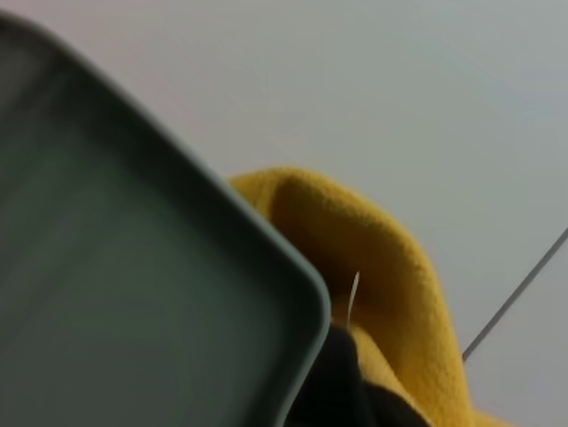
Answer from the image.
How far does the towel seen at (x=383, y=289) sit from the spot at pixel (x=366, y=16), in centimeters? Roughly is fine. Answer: 27 centimeters
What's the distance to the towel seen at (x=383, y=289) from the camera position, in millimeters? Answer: 257 millimeters
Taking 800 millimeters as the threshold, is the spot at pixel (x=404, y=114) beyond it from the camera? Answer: no
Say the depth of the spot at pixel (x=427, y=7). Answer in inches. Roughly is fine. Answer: 19 inches
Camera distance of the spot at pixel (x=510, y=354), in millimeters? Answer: 520 millimeters
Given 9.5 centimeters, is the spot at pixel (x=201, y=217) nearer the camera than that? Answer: no
